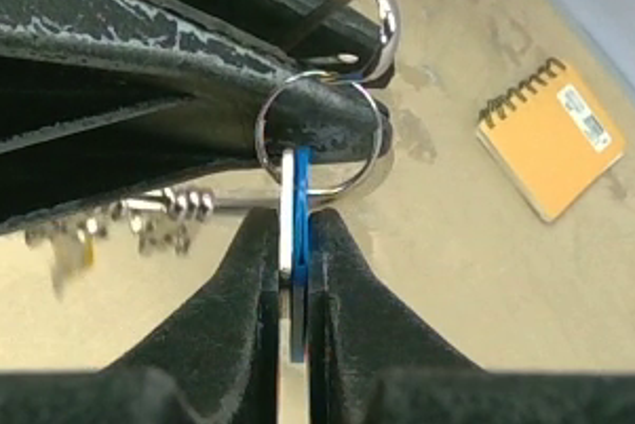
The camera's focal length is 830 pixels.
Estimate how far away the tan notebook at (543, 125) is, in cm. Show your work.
Actual size: about 8.5 cm
Endpoints: (513, 86), (589, 185)
Size in the image = sqrt((589 - 513)^2 + (185 - 86)^2) = 125 px
Distance from the camera = focal length * actual size / size in the image = 830 * 8.5 / 125 = 56.4 cm
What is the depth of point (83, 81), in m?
0.117
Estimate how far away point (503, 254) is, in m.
0.527
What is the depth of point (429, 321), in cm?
48.8
